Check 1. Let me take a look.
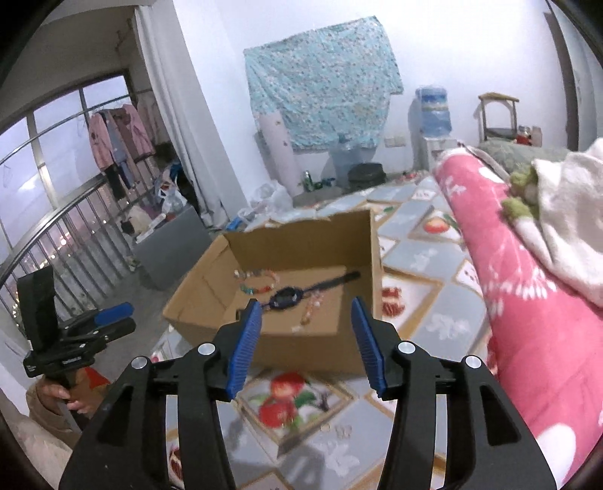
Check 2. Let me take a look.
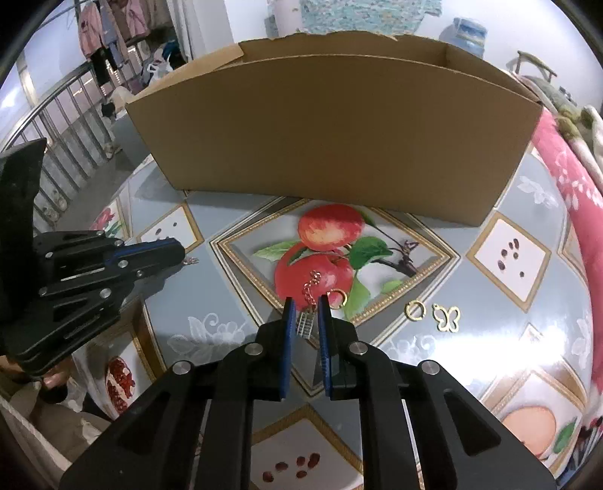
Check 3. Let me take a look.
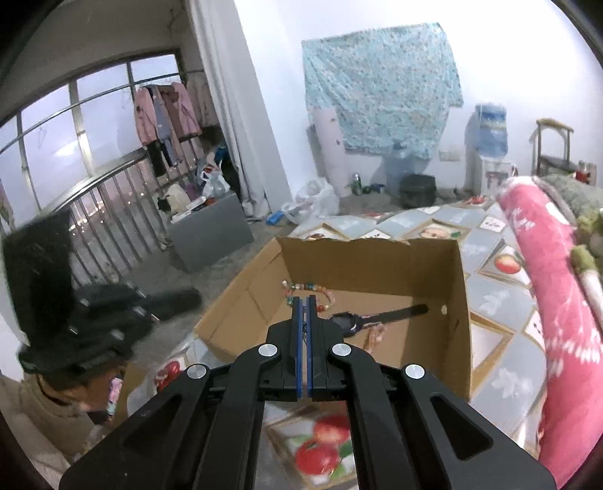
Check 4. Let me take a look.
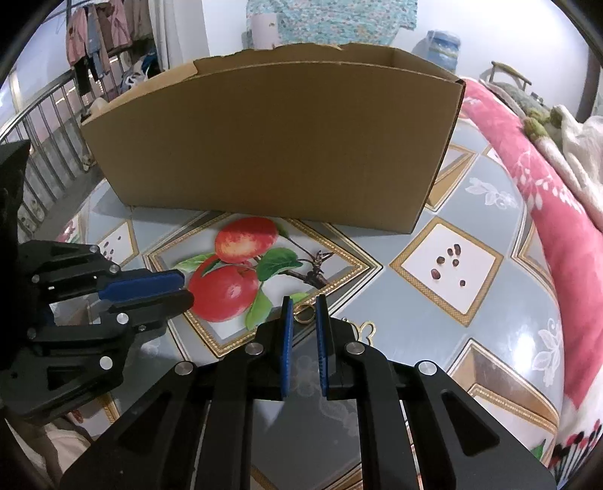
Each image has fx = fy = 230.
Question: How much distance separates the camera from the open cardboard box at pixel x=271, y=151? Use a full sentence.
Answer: The z-distance from the camera to the open cardboard box at pixel x=271, y=151 is 13.0 cm.

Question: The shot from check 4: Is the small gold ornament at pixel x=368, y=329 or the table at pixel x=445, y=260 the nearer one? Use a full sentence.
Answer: Checking the small gold ornament at pixel x=368, y=329 against the table at pixel x=445, y=260, the one with less depth is the small gold ornament.

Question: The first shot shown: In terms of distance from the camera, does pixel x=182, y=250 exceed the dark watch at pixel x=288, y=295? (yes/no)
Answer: yes

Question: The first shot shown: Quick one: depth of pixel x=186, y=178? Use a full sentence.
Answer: The distance from the camera to pixel x=186, y=178 is 171.8 cm.

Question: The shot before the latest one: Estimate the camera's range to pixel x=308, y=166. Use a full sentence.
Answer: The z-distance from the camera to pixel x=308, y=166 is 193.2 cm.

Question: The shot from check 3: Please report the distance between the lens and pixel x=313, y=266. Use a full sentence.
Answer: The range from the camera to pixel x=313, y=266 is 39.8 cm.

